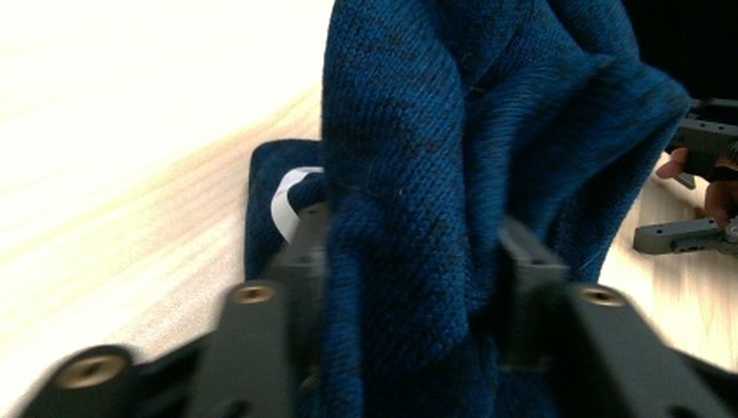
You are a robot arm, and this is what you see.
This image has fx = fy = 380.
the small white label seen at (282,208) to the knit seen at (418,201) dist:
81 mm
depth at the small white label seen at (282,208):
144 mm
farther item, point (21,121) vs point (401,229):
Point (21,121)
